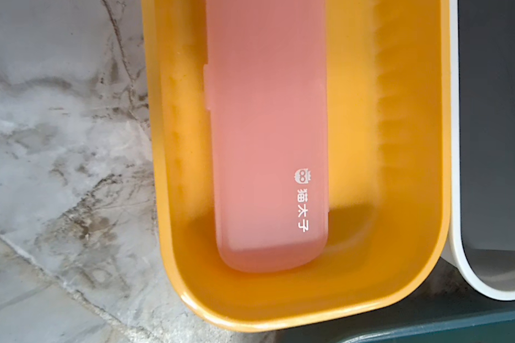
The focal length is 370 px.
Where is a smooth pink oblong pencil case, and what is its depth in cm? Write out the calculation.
Position in the image: (262, 84)
Opposite edges: (204, 80), (326, 78)
Apparent span = √((326 − 204)² + (80 − 78)²) = 122 px
Actual span ≈ 7.6 cm
Depth = focal length × actual span ÷ apparent span = 370 × 7.6 ÷ 122 = 23.0 cm
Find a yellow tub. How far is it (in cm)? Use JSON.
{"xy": [153, 44], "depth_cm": 16.8}
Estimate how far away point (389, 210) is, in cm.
26.3
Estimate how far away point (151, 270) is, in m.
0.238
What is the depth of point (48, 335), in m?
0.223
